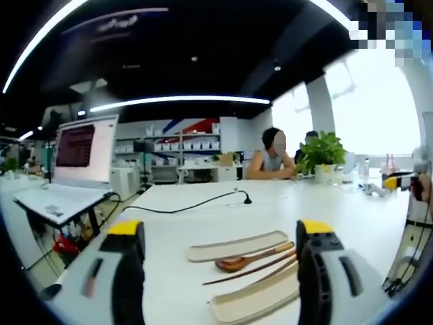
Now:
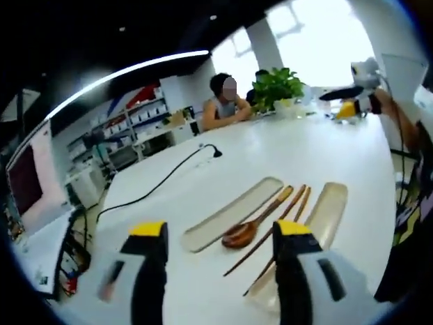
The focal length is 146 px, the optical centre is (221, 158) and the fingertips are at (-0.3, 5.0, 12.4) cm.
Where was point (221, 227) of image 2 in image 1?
[222, 253]
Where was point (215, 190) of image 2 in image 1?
[231, 227]
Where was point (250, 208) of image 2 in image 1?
[251, 248]
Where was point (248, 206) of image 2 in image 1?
[251, 246]
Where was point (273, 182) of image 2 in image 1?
[280, 235]
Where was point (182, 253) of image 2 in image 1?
[182, 259]
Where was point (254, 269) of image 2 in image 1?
[228, 289]
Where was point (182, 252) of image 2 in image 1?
[182, 258]
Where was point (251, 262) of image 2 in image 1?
[230, 283]
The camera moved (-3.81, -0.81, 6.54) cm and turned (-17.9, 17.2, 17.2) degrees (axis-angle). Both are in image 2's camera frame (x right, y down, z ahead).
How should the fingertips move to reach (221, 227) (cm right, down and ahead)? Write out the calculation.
Match in image 1: (222, 253)
Lens distortion: too large to triangulate
Estimated depth ~ 24.7 cm
Right of the camera ~ 0.1 cm
Down from the camera ~ 12.5 cm
From the fingertips = (right, down, depth) - fingertips = (0.1, 12.5, 24.7) - (-0.3, 5.0, 12.4) = (0.4, 7.5, 12.3) cm
Would closing now pinch that exact spot? no
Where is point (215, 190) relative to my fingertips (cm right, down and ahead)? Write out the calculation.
Match in image 1: (231, 227)
Lens distortion: too large to triangulate
Estimated depth ~ 36.7 cm
Right of the camera ~ -1.5 cm
Down from the camera ~ 8.2 cm
From the fingertips = (right, down, depth) - fingertips = (-1.5, 8.2, 36.7) - (-0.3, 5.0, 12.4) = (-1.2, 3.2, 24.3) cm
Would closing now pinch that exact spot? no
